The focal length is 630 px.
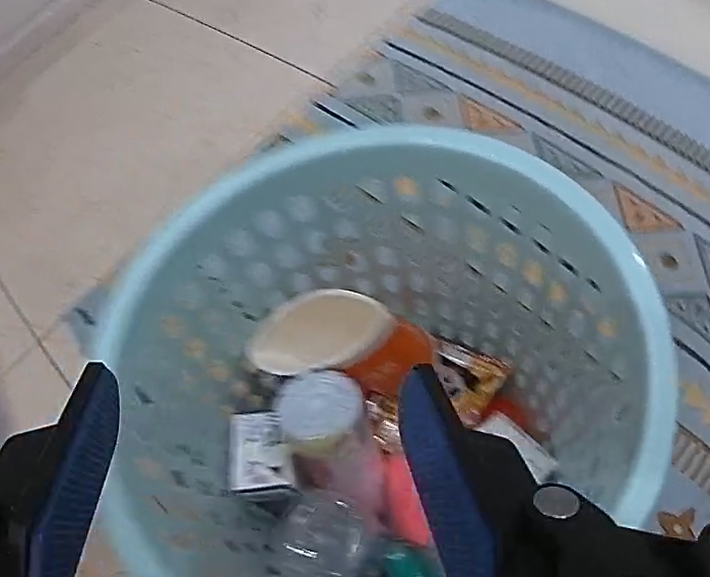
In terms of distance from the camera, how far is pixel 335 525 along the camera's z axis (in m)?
0.33

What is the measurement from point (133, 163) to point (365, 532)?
1103 mm

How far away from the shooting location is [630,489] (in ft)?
0.70

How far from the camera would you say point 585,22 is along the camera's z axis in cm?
67.9

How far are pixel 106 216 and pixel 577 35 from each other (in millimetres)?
941

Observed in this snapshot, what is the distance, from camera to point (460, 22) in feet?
2.35

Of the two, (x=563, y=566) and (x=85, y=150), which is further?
(x=85, y=150)

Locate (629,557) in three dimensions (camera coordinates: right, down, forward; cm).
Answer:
(3.9, 3.7, 7.5)

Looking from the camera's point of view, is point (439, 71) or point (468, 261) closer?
point (468, 261)

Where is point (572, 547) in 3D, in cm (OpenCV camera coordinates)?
(2.9, 3.3, 7.3)

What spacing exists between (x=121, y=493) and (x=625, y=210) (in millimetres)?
497

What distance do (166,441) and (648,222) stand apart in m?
0.46

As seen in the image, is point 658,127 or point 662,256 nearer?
point 662,256

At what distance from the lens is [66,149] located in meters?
1.30

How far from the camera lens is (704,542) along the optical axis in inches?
2.86

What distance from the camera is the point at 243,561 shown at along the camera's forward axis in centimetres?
28.9

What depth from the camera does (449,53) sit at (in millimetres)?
694

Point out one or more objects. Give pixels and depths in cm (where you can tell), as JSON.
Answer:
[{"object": "teal packet", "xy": [411, 570], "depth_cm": 33.5}, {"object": "pink packet", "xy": [401, 490]}, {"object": "paper cup", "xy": [321, 330], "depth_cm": 35.9}]
